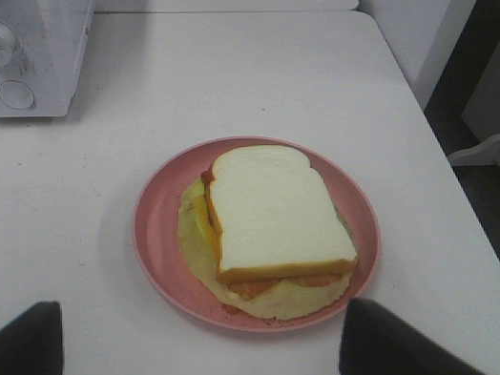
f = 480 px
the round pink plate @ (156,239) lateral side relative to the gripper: Left.
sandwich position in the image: (274,215)
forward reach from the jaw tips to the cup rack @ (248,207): Not in view.
